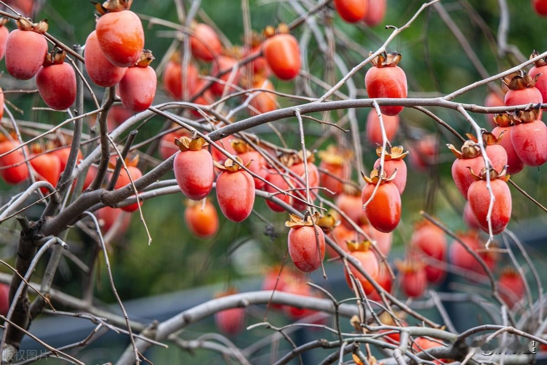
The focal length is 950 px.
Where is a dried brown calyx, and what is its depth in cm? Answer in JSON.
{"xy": [492, 174], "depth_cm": 62.7}
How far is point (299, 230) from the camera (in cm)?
67.2
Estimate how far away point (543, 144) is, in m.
0.631
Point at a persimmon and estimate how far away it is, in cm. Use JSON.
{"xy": [484, 200], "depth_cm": 62.1}
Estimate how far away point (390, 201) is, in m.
0.648
